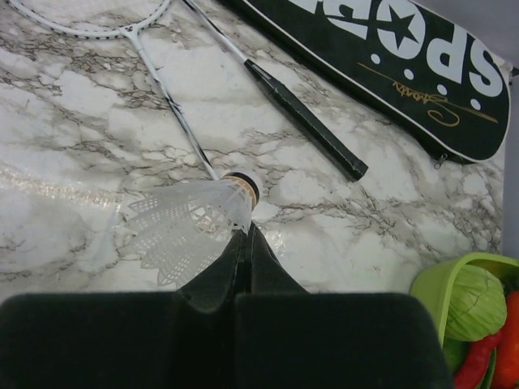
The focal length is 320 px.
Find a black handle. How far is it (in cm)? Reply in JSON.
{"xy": [309, 125], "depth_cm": 40.3}
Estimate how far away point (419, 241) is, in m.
0.47
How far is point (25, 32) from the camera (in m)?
0.32
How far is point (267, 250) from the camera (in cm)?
11.7
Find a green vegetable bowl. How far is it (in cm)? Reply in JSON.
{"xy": [431, 288], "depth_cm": 40.3}
